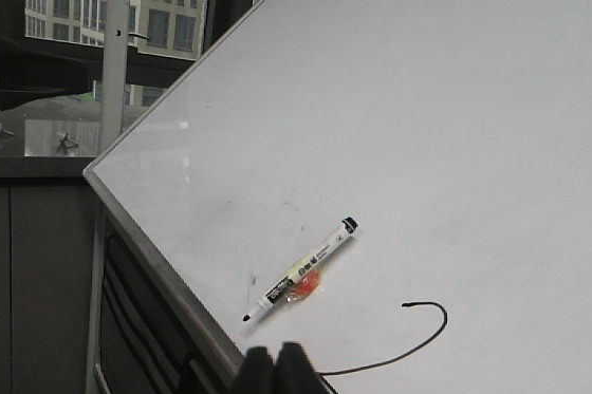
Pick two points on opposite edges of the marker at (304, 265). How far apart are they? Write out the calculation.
Real span ≈ 13.8 cm
Endpoints: (243, 320), (354, 221)
Apparent span = √((354 - 243)² + (320 - 221)²) = 149 px
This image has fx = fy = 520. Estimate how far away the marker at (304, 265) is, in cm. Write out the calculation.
Depth = focal length × real span / apparent span = 520 × 13.8 / 149 = 48.2 cm
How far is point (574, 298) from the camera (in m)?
0.350
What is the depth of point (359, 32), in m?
0.691
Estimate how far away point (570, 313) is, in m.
0.346
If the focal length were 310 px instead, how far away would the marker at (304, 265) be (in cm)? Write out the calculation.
Depth = focal length × real span / apparent span = 310 × 13.8 / 149 = 28.7 cm
